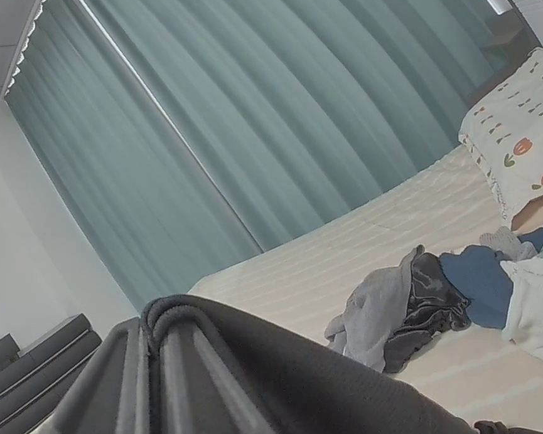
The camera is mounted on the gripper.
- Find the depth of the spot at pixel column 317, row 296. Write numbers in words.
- one hundred one centimetres
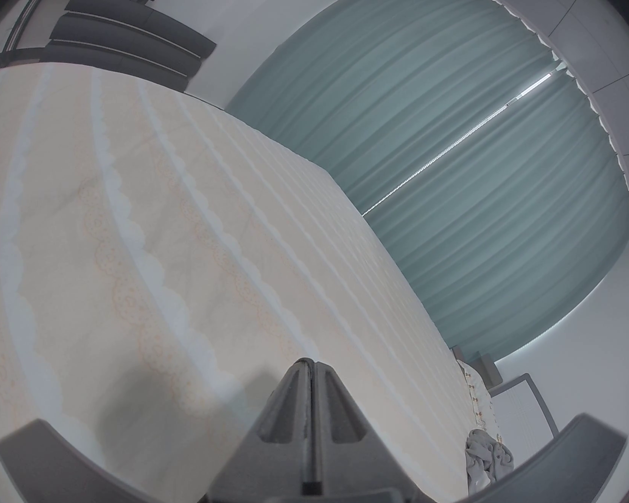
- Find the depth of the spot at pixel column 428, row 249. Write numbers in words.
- one hundred twenty-five centimetres
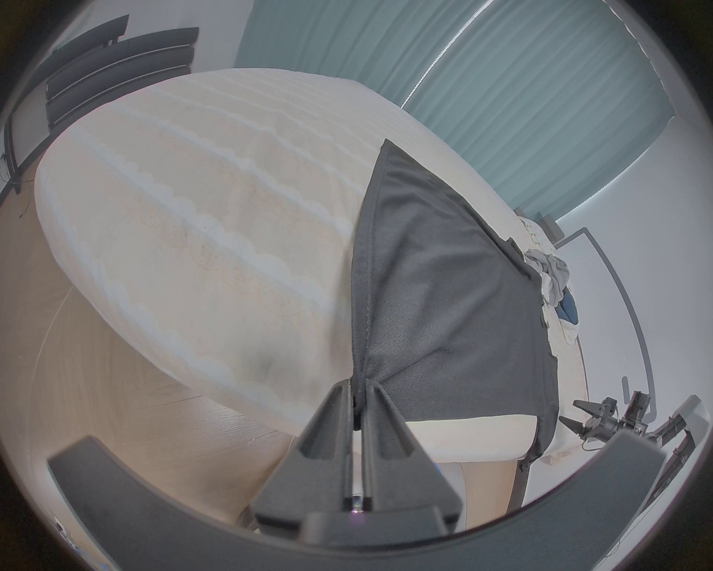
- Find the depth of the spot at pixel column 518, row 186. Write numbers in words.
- one hundred twenty-one centimetres
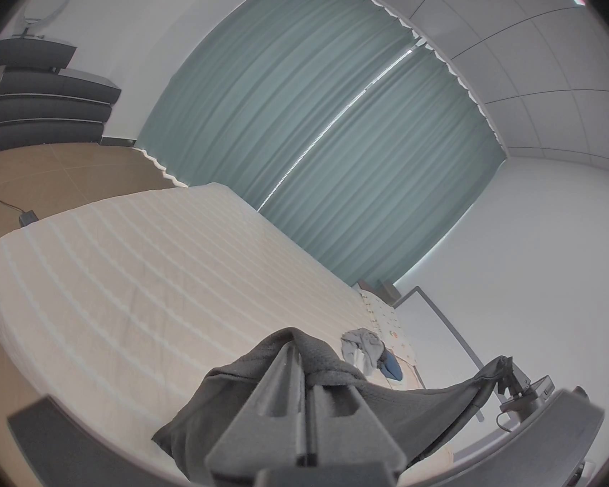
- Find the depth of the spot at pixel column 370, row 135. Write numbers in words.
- one hundred fifty centimetres
